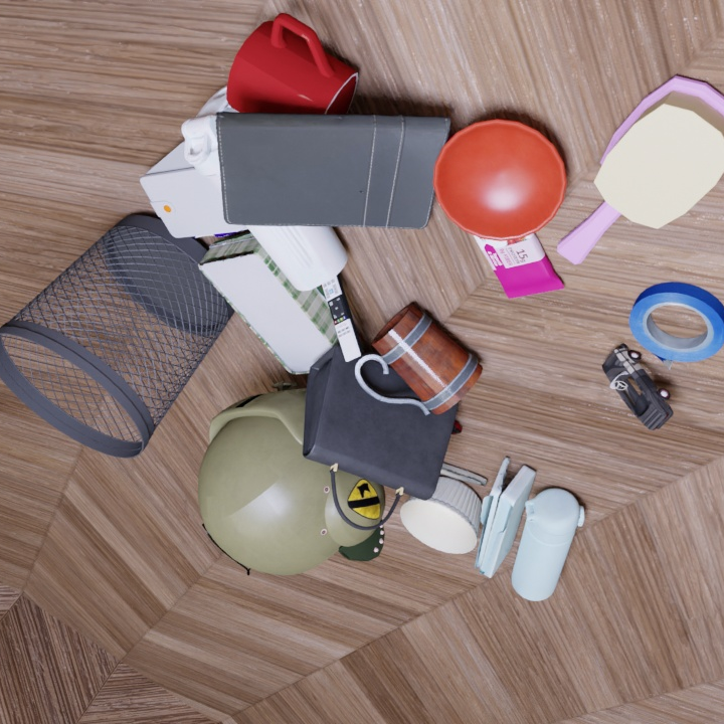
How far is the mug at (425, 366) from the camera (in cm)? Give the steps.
Opposite edges: (381, 330), (459, 401)
True span across the view ≈ 12.3 cm
Span in pixels = √((459 - 381)² + (401 - 330)²) = 105 px
Focal length ≈ 920 px
Depth = focal length · true span / span in pixels = 920 · 12.3 / 105 = 107.8 cm
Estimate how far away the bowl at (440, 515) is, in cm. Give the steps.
Opposite edges: (399, 514), (480, 514)
True span across the view ≈ 11.4 cm
Span in pixels = 480 - 399 = 81 px
Depth = focal length · true span / span in pixels = 920 · 11.4 / 81 = 129.5 cm
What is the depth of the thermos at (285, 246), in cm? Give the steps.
Opposite edges: (195, 117), (334, 281)
True span across the view ≈ 22.9 cm
Span in pixels = √((334 - 195)² + (281 - 117)²) = 215 px
Depth = focal length · true span / span in pixels = 920 · 22.9 / 215 = 98.0 cm
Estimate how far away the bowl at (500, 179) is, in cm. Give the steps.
Opposite edges: (433, 179), (566, 179)
True span across the view ≈ 12.4 cm
Span in pixels = 566 - 433 = 133 px
Depth = focal length · true span / span in pixels = 920 · 12.4 / 133 = 85.8 cm
